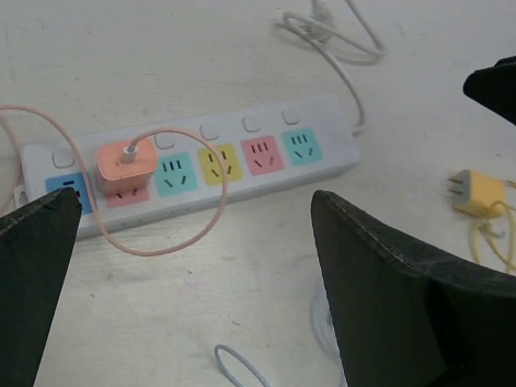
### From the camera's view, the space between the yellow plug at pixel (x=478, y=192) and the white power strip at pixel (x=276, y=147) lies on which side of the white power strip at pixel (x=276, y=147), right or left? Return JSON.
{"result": "right"}

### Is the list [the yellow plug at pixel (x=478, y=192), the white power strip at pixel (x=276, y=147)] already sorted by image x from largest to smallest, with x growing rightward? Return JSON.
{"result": "yes"}

